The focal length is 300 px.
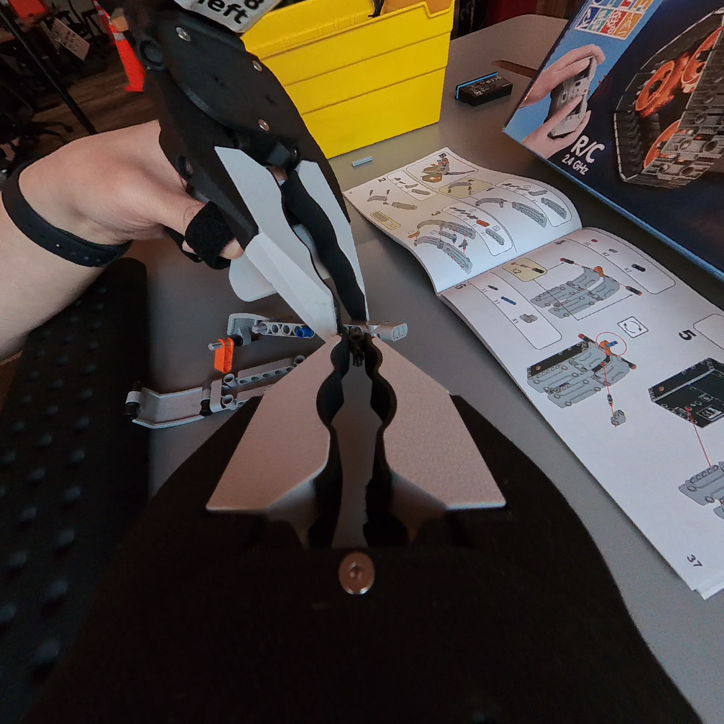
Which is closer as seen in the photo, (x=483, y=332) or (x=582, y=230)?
(x=483, y=332)

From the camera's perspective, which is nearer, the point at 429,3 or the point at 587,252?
the point at 587,252

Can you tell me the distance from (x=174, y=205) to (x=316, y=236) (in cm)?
7.4

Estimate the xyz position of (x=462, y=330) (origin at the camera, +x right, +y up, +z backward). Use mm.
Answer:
(66, 21, -198)

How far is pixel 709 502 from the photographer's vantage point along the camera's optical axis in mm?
127

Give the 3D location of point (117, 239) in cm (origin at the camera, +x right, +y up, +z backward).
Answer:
(-16.4, 8.2, -20.3)

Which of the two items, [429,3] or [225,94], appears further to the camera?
[429,3]

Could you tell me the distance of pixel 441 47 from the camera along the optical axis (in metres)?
0.305

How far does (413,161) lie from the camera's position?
323 millimetres

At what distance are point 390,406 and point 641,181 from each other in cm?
21.3

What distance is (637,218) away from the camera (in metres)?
0.180

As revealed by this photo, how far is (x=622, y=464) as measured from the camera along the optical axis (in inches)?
5.54

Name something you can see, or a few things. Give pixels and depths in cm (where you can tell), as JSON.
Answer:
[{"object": "black perforated mat", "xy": [70, 391], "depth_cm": 19.8}, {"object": "product box", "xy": [626, 98], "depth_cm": 18.6}, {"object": "panel", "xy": [385, 330]}, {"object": "small black pin", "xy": [355, 350], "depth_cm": 14.4}, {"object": "open instruction booklet", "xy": [548, 313], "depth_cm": 18.5}, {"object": "orange connector", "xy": [225, 354], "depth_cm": 19.8}]

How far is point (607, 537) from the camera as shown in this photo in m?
0.129

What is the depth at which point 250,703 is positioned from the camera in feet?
0.125

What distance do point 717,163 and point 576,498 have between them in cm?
18.1

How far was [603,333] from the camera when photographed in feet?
0.573

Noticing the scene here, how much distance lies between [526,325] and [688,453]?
92 millimetres
